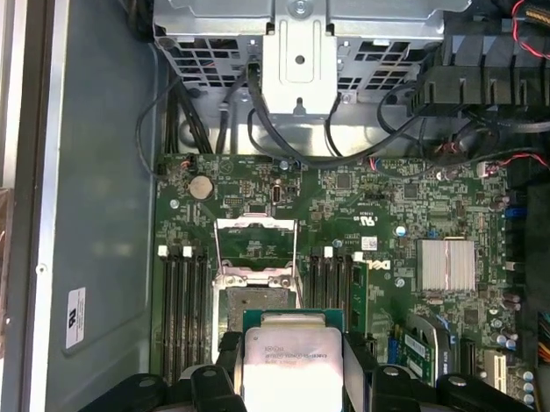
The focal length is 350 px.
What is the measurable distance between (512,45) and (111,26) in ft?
0.848

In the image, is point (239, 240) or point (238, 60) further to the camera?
point (239, 240)

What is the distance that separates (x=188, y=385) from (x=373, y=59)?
245mm

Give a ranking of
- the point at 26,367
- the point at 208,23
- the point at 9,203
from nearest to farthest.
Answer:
the point at 26,367 → the point at 208,23 → the point at 9,203

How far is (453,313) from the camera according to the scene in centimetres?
29.3

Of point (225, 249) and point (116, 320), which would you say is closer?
point (116, 320)

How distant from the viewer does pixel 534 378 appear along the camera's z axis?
0.924 ft

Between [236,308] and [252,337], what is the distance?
0.480 ft

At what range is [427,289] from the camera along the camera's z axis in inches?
11.36

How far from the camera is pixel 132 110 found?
25.7cm

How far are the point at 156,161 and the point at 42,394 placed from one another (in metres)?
0.197

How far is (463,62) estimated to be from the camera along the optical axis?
23.1 centimetres

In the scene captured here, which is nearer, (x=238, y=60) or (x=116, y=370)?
(x=116, y=370)

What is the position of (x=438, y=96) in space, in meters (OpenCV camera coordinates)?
(0.108, -0.072, 0.230)

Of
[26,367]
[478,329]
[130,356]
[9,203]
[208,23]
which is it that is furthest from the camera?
[9,203]

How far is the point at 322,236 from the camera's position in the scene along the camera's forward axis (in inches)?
11.76

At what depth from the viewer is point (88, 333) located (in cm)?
20.0

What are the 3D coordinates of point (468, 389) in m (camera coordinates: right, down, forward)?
(0.057, 0.054, 0.101)

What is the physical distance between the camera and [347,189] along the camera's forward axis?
0.301 m

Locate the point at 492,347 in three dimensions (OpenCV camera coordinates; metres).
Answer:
(0.184, 0.120, 0.291)

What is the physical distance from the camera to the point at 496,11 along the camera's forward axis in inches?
8.74

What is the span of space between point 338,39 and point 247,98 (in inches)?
4.37

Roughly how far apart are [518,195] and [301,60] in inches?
8.41
